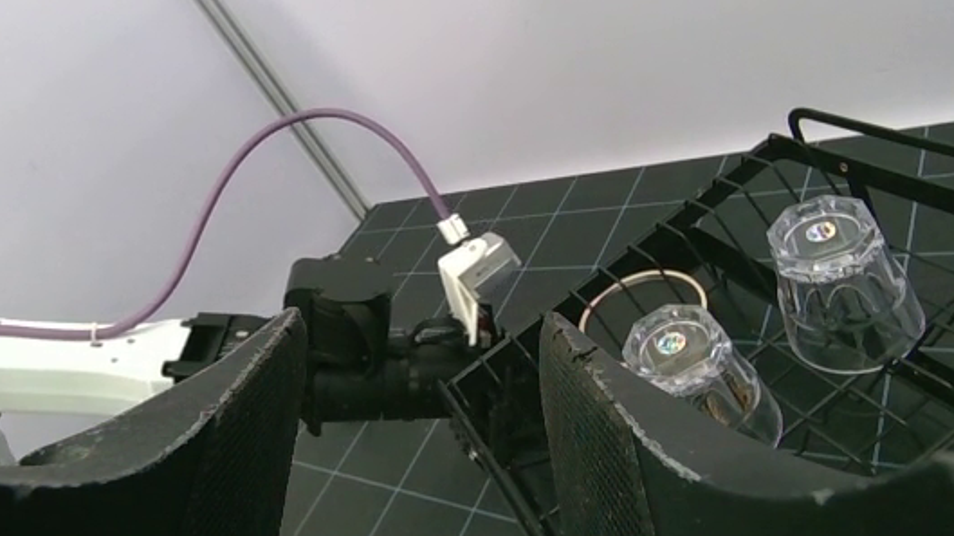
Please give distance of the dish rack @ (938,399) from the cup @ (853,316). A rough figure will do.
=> roughly 234 mm
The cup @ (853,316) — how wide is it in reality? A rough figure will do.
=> roughly 57 mm
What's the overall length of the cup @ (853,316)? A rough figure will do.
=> roughly 90 mm
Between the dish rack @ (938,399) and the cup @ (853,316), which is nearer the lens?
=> the cup
